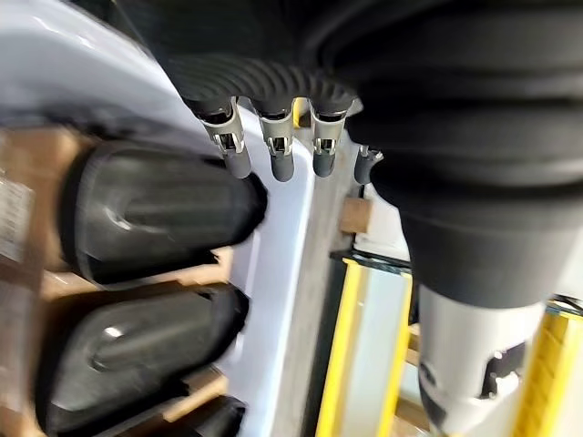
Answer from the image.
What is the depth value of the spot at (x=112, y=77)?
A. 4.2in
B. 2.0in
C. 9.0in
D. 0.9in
C
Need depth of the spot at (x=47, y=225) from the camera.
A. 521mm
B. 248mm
B
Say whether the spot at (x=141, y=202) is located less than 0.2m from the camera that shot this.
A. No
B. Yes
A
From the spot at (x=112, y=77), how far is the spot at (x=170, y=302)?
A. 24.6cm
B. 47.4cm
A
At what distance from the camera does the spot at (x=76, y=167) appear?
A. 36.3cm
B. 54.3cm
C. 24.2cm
C
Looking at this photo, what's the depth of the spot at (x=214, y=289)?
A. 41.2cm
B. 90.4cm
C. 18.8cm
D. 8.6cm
A
